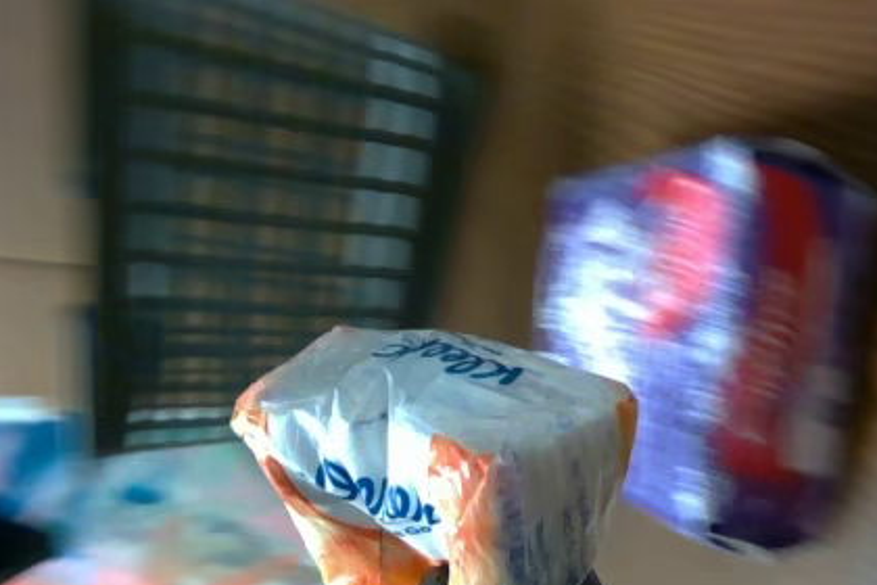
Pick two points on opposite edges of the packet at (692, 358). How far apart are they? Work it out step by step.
Physical size ≈ 12.2 cm
Endpoints: (670, 526), (722, 138)
Apparent size = √((722 − 670)² + (526 − 138)²) = 391 px
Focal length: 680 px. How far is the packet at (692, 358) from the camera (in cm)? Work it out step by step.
Depth = focal length × physical size ÷ apparent size = 680 × 12.2 ÷ 391 = 21.2 cm
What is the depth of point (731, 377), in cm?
20.3
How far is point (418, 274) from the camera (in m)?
0.58
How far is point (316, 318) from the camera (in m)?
0.56
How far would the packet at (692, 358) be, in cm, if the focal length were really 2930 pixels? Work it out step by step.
Depth = focal length × physical size ÷ apparent size = 2930 × 12.2 ÷ 391 = 91.4 cm
